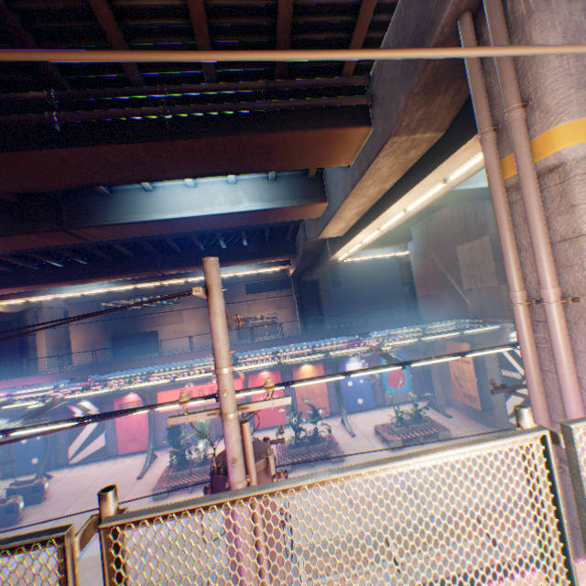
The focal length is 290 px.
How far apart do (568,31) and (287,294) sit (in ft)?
138

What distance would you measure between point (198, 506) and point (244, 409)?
2.39 meters

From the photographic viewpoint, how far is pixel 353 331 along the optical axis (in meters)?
25.2

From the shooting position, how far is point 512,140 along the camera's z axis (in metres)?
4.30

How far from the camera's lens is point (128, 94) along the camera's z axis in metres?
7.07

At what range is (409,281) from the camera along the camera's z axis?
36094 millimetres

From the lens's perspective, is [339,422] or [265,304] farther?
[265,304]

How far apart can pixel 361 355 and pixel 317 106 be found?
20.9 m

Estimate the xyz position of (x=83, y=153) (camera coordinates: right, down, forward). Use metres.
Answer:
(-5.30, -3.54, 7.42)

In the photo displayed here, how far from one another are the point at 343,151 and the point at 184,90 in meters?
4.70

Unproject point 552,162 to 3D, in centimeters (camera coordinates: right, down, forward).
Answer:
(363, -182, 409)

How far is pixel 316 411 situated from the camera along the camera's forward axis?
59.8 ft

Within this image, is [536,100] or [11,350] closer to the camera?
[536,100]

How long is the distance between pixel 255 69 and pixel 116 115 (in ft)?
11.8

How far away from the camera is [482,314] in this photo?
18.8 metres

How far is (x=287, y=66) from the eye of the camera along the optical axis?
7219 millimetres

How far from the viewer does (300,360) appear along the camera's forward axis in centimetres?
1416

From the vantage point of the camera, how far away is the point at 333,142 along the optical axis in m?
8.53

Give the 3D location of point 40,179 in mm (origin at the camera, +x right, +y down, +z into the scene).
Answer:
(-7123, -3219, 8273)

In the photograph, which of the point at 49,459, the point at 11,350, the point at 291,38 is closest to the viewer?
the point at 291,38

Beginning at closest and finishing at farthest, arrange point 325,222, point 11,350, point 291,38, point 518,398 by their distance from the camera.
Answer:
point 291,38 < point 325,222 < point 518,398 < point 11,350

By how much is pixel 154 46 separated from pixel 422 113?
6.28 m

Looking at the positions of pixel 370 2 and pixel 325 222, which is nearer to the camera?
pixel 370 2
